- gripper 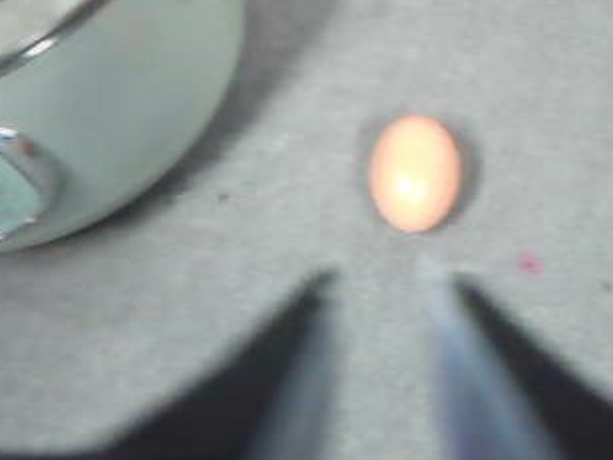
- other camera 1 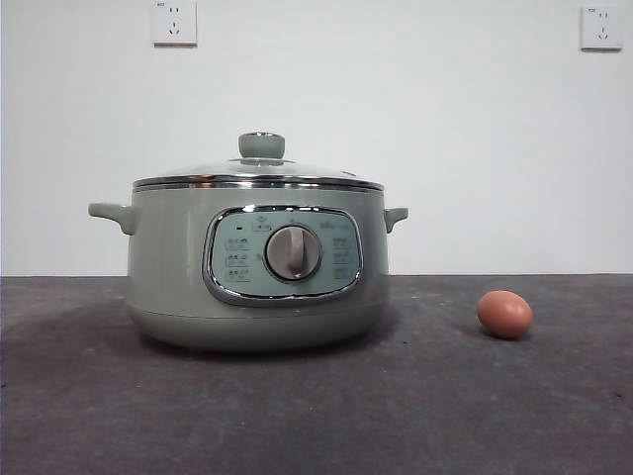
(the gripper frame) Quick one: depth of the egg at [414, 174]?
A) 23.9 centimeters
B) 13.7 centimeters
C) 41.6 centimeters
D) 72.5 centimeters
C

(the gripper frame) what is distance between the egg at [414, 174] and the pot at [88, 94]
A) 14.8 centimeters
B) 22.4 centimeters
A

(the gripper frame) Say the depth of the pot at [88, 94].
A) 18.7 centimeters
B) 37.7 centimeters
B

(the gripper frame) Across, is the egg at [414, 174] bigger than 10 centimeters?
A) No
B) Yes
A

